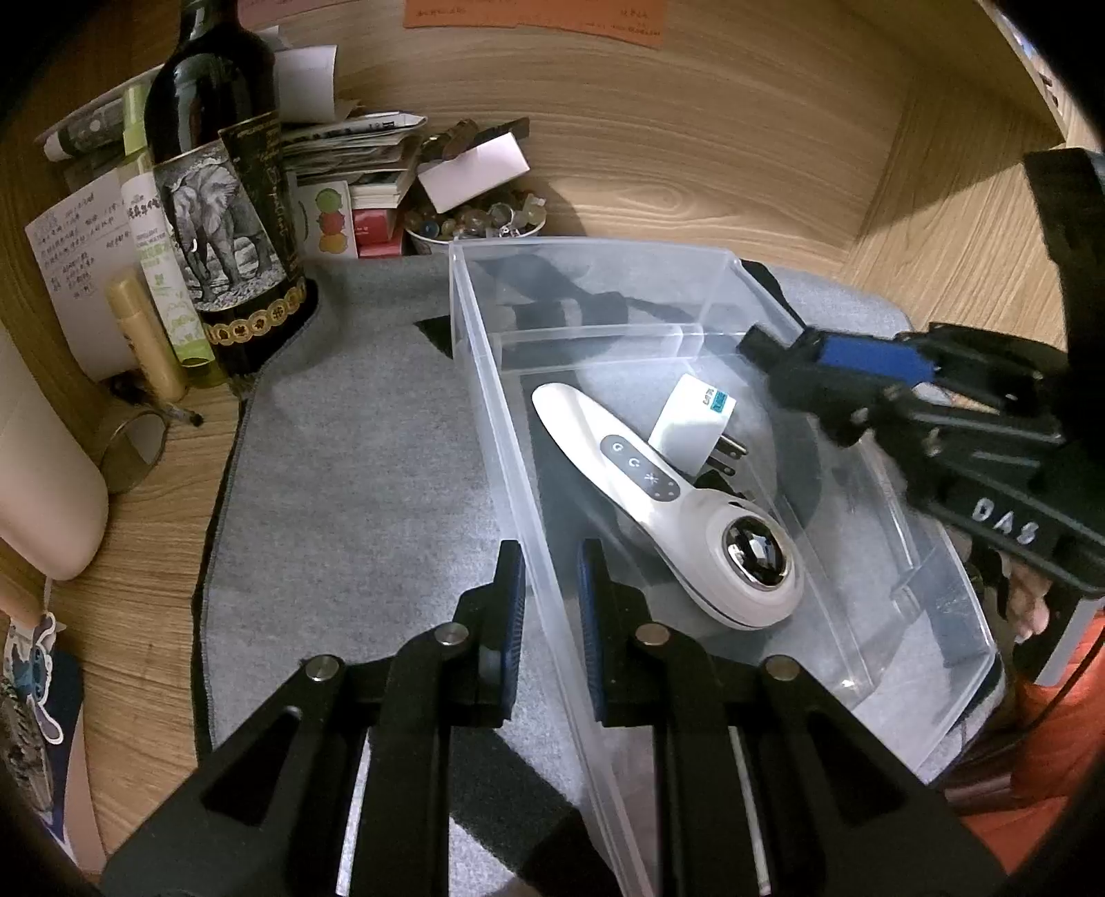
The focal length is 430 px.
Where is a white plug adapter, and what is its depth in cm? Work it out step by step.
Location: (694, 425)
Opposite edges: (662, 408), (718, 439)
Span in the image = √((718 − 662)² + (439 − 408)²) = 64 px
Physical span ≈ 2.9 cm
Distance = focal length × physical span / span in the image = 430 × 2.9 / 64 = 19.5 cm
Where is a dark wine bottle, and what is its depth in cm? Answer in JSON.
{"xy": [220, 208], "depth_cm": 12.2}
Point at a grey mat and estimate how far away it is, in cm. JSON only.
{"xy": [358, 469], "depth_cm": 18.6}
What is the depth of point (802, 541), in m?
0.189
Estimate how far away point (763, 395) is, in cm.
25.4
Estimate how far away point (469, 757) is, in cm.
11.9
